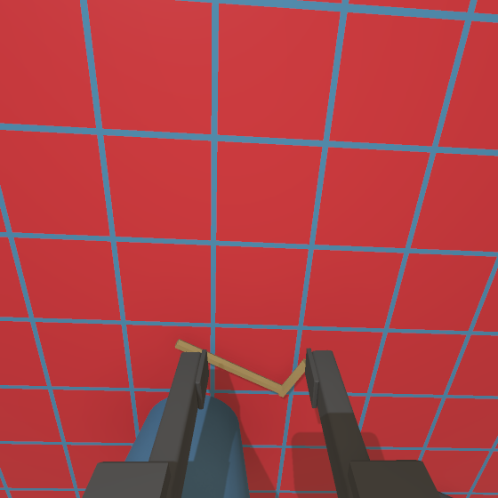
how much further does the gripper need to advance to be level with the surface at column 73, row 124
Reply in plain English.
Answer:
0.7 inches along the approach axis.
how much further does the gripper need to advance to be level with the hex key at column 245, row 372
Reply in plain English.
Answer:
0.5 inches along the approach axis.
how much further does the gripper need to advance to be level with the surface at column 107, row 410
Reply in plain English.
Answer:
0.6 inches along the approach axis.
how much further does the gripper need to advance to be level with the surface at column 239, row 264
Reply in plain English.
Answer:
0.7 inches along the approach axis.
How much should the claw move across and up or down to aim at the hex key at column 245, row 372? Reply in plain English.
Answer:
Adjust 0.2 inches left and 0.8 inches down.
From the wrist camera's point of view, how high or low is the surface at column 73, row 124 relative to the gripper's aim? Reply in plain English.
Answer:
Roughly 3.6 inches up.
